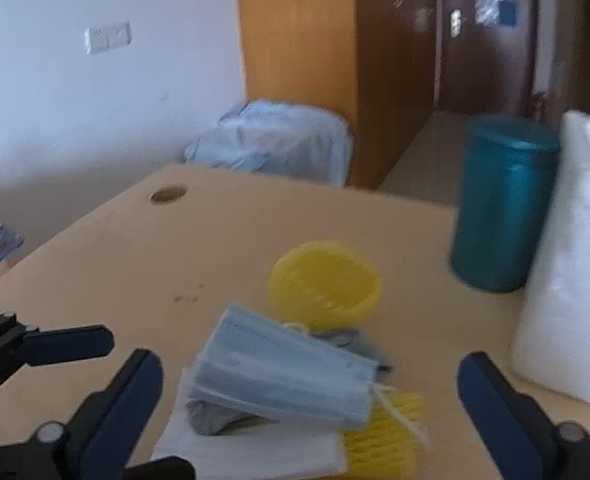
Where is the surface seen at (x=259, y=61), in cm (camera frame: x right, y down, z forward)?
(-17.4, -84.1, 161.0)

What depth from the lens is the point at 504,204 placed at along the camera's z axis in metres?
0.27

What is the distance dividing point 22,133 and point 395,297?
1.09 metres

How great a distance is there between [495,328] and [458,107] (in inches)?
149.14

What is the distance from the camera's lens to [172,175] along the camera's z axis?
0.59 meters

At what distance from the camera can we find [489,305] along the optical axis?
0.29 m

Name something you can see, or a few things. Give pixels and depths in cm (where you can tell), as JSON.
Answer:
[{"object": "flat yellow foam net", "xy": [382, 435]}, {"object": "white mask", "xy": [259, 455], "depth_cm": 16.5}, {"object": "teal canister", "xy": [502, 205], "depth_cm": 26.8}, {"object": "pale blue face mask", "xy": [277, 370], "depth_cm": 16.1}]

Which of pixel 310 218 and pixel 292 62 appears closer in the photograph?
pixel 310 218

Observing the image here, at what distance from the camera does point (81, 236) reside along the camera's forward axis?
44.2cm

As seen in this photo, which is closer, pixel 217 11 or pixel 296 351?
pixel 296 351

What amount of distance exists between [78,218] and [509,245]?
122.4cm

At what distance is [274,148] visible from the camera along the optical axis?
1.32 meters

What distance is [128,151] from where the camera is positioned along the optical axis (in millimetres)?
1224

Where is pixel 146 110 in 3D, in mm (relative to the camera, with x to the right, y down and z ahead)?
(-552, -481, 1242)

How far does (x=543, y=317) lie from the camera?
0.651 ft

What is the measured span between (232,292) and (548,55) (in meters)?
3.86

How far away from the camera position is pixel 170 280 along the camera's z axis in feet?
1.17

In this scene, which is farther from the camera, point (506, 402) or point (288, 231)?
point (288, 231)
